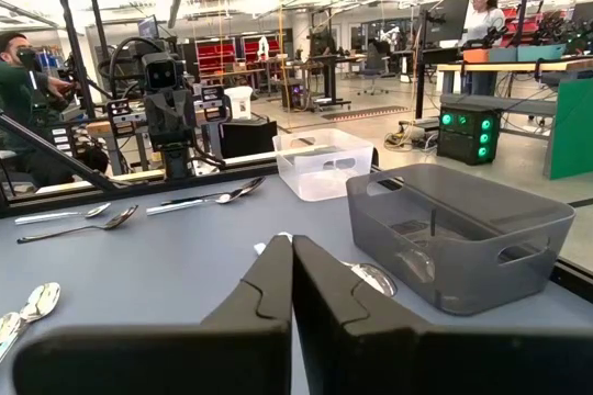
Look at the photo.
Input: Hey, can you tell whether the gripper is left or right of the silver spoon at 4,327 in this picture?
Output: right
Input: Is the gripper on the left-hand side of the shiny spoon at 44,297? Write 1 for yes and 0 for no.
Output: 0
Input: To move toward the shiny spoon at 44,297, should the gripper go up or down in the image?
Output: down
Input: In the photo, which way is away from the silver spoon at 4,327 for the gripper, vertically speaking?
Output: up
